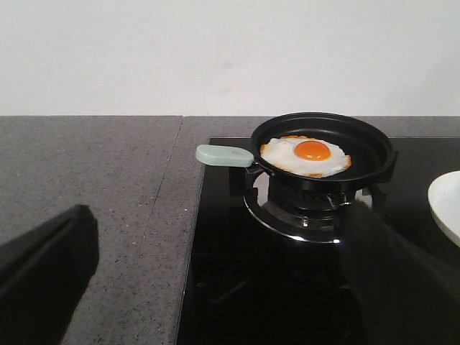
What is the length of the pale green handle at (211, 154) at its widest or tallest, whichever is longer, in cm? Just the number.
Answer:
6.1
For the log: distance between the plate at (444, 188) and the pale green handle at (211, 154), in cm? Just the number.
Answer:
31.3
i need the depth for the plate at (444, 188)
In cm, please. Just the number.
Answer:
45.5
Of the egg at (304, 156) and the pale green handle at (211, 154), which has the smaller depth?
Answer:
pale green handle
